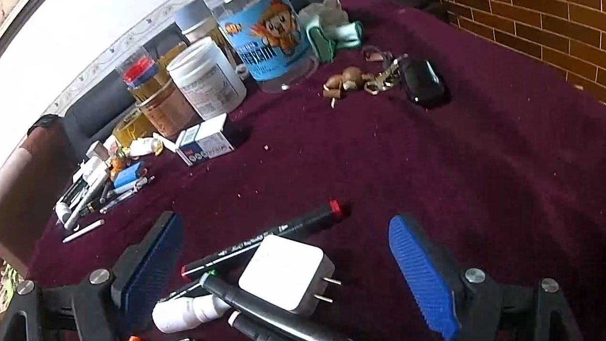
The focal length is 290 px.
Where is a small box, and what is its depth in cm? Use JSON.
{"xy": [205, 146], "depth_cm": 35.0}
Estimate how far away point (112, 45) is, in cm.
145.9
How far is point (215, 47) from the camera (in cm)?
40.7
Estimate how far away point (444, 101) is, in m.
0.237
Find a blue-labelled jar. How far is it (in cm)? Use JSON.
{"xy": [271, 36], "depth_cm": 35.5}
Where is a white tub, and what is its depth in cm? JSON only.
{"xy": [205, 79], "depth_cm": 39.9}
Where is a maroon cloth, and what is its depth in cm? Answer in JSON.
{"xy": [504, 175], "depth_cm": 15.5}
